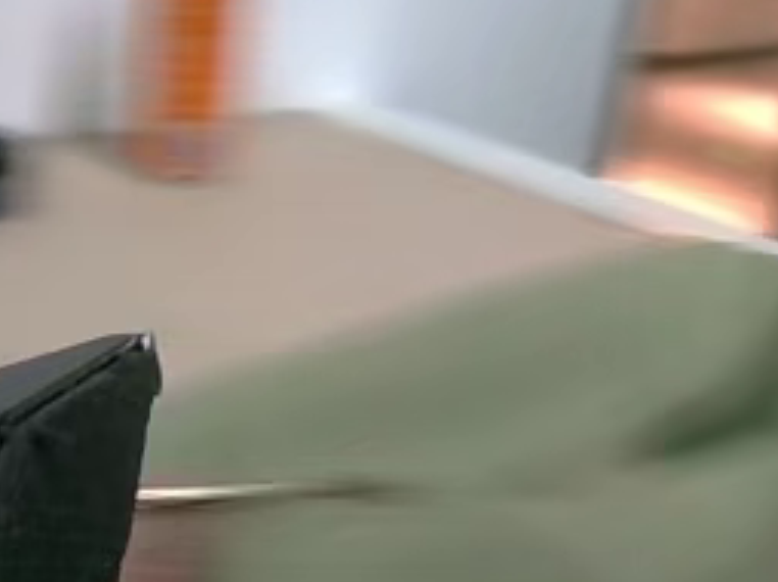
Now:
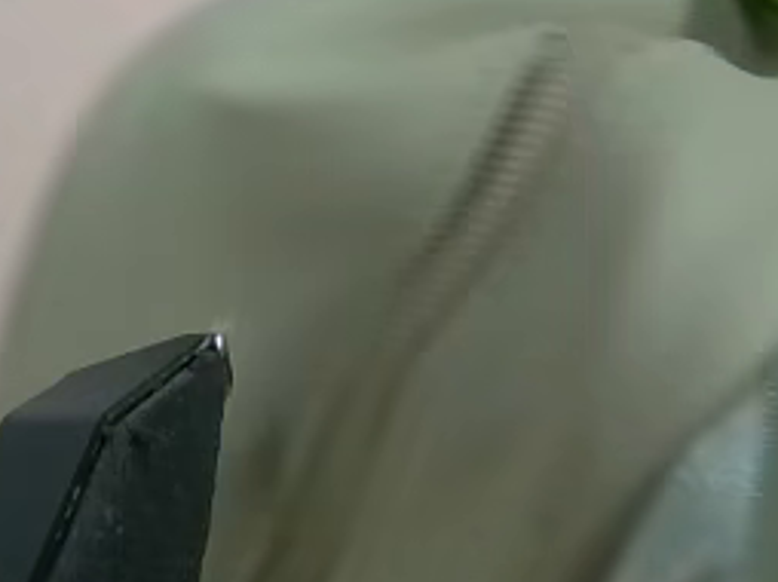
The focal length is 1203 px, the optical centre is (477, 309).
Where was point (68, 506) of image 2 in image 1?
on the gripper
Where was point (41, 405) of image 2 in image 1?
on the gripper
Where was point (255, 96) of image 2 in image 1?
out of view
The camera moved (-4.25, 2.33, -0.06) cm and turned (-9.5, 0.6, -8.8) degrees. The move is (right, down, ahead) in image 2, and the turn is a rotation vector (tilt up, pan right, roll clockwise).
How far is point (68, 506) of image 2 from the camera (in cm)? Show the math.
In image 1: it moves with the camera, so can't triangulate
Estimated depth ≈ 7.1 cm
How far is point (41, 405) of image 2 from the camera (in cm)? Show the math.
In image 1: it moves with the camera, so can't triangulate
Estimated depth ≈ 8.2 cm
